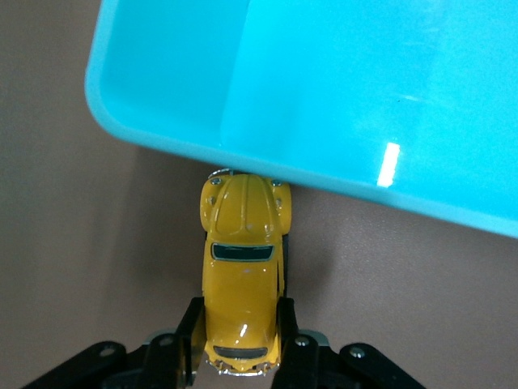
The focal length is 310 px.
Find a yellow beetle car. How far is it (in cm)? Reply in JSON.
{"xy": [245, 208], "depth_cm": 14.9}
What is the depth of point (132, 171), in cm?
18.2
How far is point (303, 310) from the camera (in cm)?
17.8
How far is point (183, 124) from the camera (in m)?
0.13
